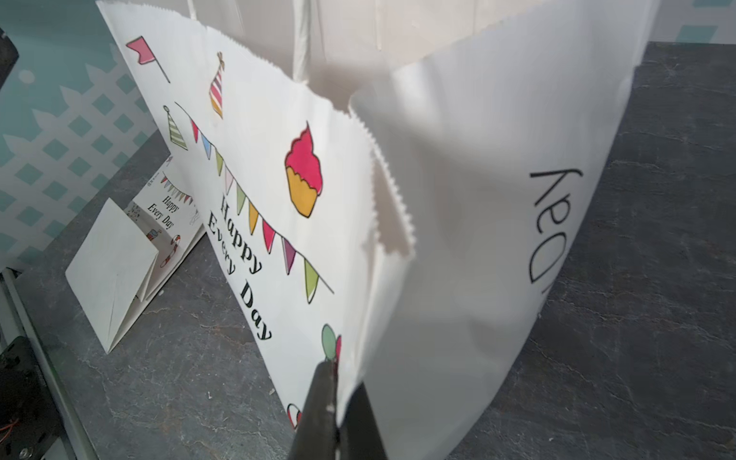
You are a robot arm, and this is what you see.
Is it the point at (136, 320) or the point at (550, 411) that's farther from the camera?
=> point at (136, 320)
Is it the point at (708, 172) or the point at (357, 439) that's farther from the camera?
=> point at (708, 172)
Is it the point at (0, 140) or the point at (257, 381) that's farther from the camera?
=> point at (0, 140)
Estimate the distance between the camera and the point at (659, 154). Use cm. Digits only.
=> 34.6
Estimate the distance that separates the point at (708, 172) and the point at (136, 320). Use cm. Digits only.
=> 65.4
